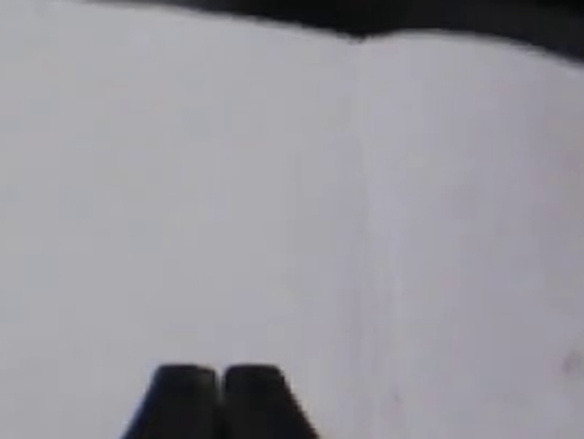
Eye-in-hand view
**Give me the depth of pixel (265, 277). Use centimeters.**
About 34 cm from the camera.

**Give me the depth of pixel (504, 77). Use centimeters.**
About 46 cm from the camera.

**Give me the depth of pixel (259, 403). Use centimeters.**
About 11 cm from the camera.

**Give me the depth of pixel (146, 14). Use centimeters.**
About 46 cm from the camera.

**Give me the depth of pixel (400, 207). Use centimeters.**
About 38 cm from the camera.

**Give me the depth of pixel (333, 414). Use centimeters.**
About 30 cm from the camera.

